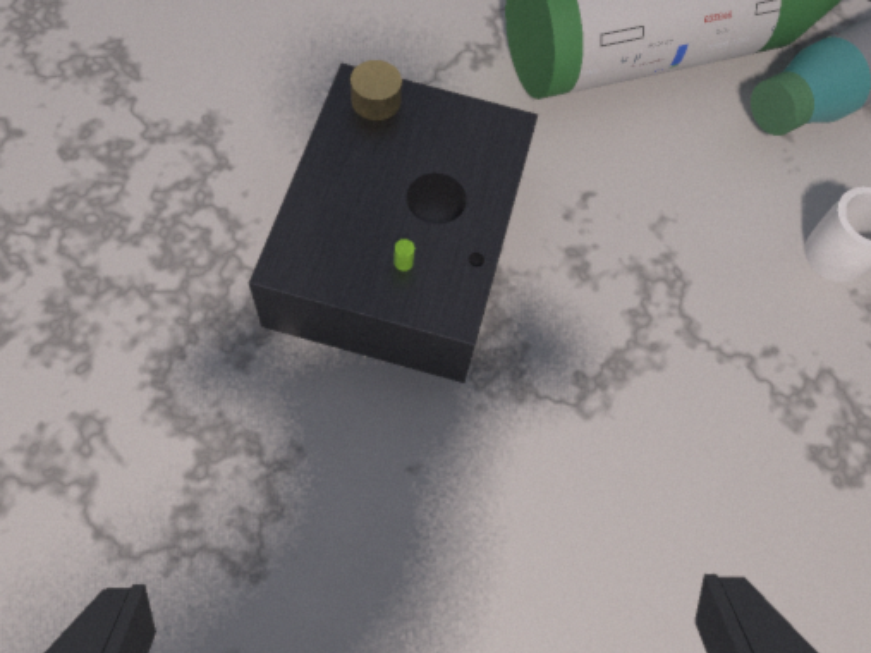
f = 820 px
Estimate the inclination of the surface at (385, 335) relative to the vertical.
0°
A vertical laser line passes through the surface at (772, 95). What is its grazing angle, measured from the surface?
0°
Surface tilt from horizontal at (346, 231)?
0°
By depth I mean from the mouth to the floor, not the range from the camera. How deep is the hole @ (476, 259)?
0.006 meters
